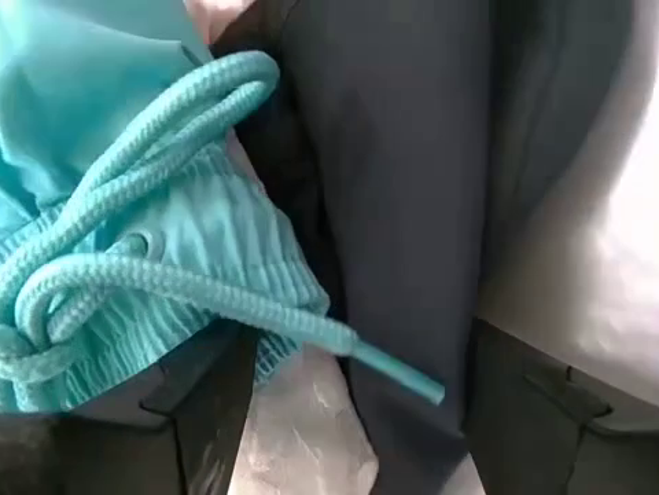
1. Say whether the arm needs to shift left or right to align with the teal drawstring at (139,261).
My answer: left.
